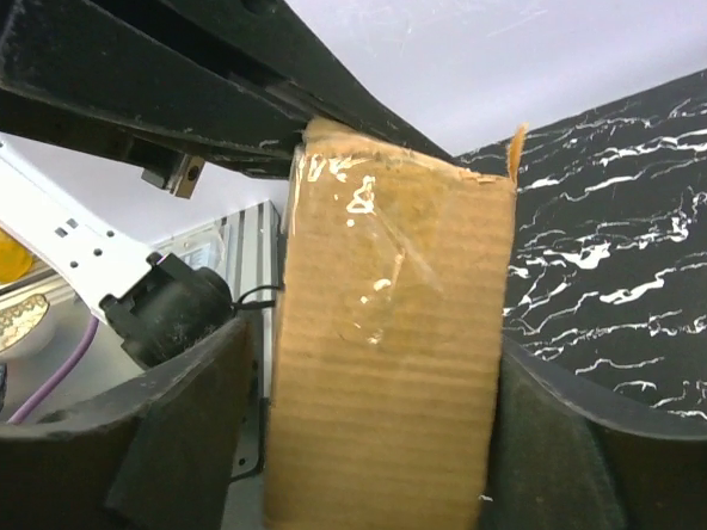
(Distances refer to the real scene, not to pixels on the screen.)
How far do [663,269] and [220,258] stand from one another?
0.501m

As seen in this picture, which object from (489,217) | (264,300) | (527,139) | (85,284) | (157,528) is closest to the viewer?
(157,528)

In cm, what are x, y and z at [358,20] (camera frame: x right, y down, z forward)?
(0.6, -28.7, 54.8)

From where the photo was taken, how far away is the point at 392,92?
605mm

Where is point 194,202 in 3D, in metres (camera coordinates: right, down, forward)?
(-0.231, -0.091, 0.682)

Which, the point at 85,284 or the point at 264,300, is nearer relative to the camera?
the point at 85,284

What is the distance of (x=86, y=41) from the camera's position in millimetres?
90

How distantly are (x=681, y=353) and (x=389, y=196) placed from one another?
13.27 inches

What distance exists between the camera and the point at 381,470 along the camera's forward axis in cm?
10.9

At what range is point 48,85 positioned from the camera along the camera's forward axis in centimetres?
8.8

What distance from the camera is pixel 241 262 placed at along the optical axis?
606mm

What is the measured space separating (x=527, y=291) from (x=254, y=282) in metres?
0.310

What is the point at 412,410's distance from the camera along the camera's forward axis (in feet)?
0.353

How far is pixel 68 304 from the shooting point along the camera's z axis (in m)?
0.669

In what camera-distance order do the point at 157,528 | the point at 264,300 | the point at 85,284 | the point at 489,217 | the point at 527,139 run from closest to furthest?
the point at 157,528 < the point at 489,217 < the point at 85,284 < the point at 264,300 < the point at 527,139

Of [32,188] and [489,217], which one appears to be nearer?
[489,217]

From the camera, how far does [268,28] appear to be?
0.359 feet

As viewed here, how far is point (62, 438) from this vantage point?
0.179 ft

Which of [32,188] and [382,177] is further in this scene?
[32,188]

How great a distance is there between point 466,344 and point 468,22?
564 mm

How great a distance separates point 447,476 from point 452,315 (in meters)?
0.038

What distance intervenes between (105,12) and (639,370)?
37.9cm

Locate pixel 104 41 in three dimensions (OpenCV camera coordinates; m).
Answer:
(-0.049, -0.044, 0.092)
